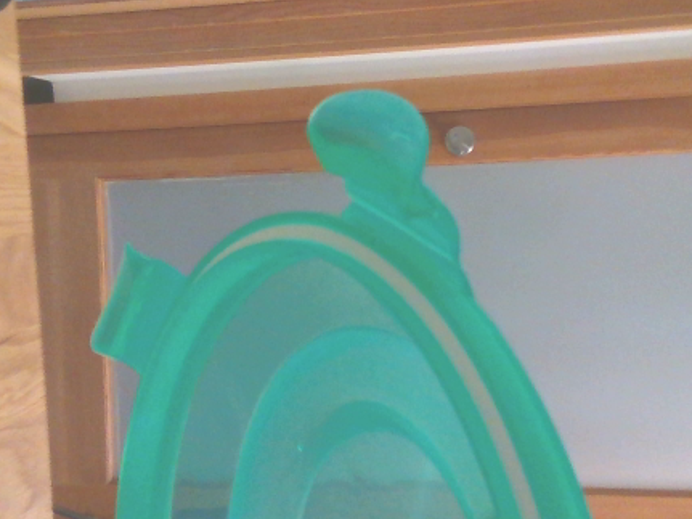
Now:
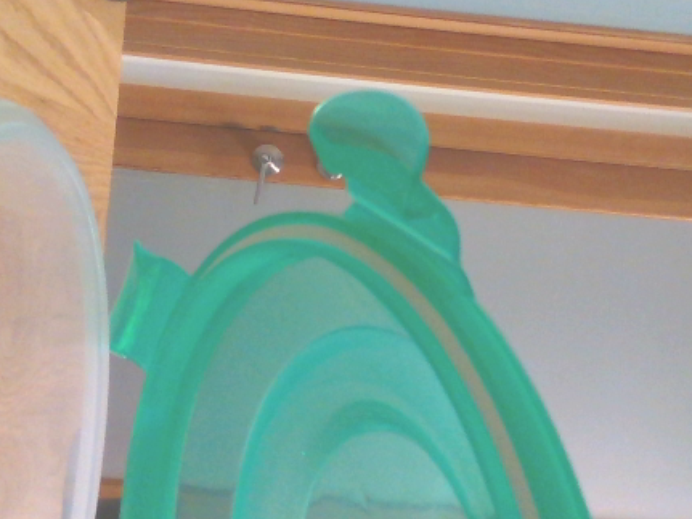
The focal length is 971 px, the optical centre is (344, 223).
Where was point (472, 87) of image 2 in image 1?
[588, 33]
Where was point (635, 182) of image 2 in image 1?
out of view
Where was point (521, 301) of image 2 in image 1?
[688, 256]
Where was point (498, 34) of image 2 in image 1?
out of view
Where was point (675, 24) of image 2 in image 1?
out of view
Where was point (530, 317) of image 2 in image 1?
out of view
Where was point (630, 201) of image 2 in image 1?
out of view
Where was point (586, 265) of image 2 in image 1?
out of view
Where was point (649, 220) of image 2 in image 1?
out of view
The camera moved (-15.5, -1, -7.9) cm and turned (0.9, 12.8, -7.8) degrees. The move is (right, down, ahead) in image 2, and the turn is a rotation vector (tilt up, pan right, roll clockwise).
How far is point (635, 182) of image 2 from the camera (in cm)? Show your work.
Same point in image 1: out of view, so can't triangulate
Depth by eye: about 195.1 cm
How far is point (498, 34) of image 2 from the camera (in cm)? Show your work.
Same point in image 1: out of view, so can't triangulate
Depth by eye: about 164.8 cm
